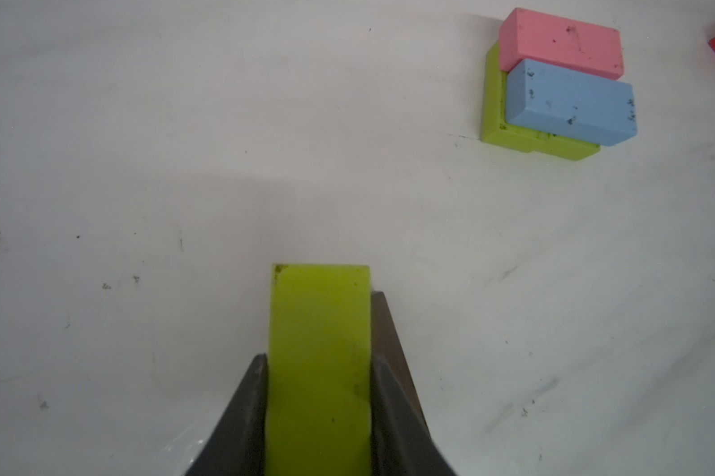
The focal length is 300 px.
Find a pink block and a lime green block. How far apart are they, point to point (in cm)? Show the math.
Pink block: at (552, 39), depth ≈ 16.2 cm
Lime green block: at (319, 355), depth ≈ 8.6 cm
Difference across the image ≈ 17.5 cm
Depth difference = 16.2 − 8.6 = 7.6 cm
Total distance = √(difference across the image² + depth difference²) = √(17.5² + 7.6²) = 19.1 cm
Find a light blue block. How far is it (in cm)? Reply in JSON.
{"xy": [561, 101], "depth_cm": 15.3}
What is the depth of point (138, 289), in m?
0.143
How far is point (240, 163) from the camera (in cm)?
16.1
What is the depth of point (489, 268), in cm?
16.0
